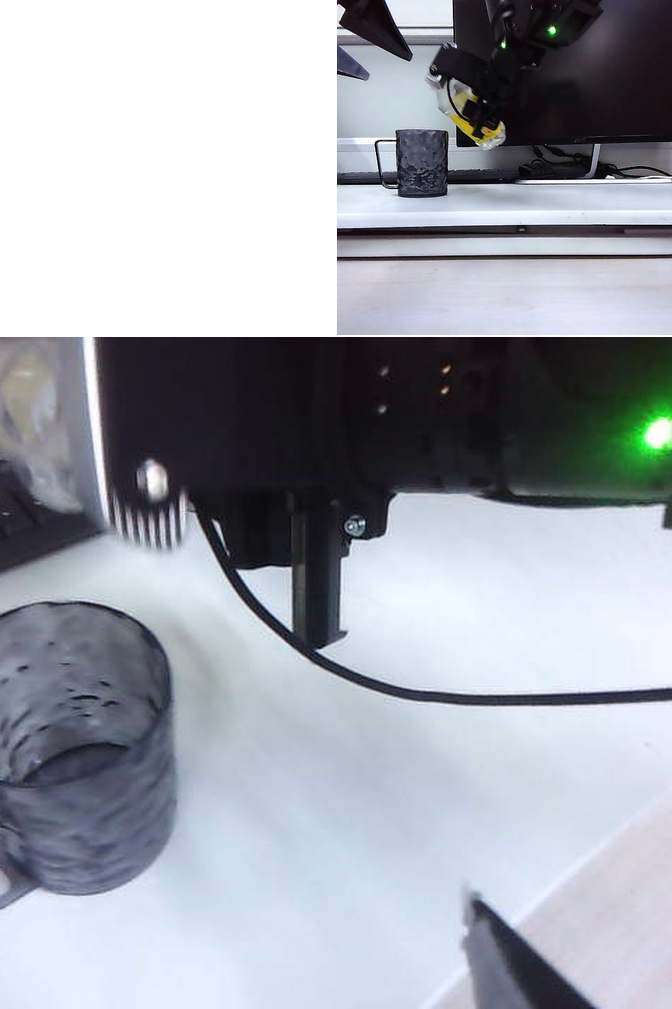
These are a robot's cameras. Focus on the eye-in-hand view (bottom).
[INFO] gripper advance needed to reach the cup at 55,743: 178 millimeters
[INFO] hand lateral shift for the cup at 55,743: 99 millimeters left
